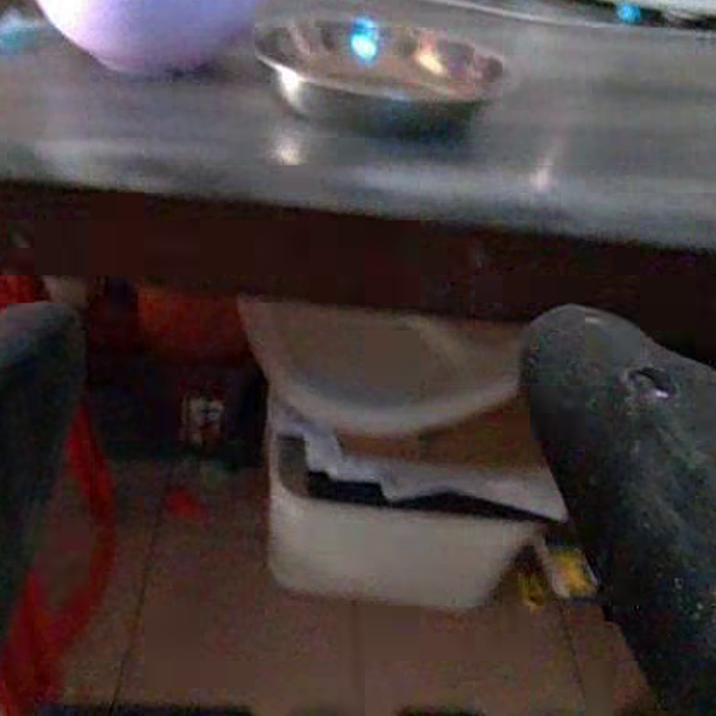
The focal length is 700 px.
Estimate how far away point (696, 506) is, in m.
0.06
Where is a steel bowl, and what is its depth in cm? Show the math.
Position in the image: (367, 74)
Edge pixels: (259, 55), (497, 96)
Size in the image = √((497 − 259)² + (96 − 55)²) = 242 px
Physical size ≈ 12.7 cm
Distance = focal length × physical size / size in the image = 700 × 12.7 / 242 = 36.7 cm
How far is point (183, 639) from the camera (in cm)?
86.5
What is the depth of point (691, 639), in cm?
6.3
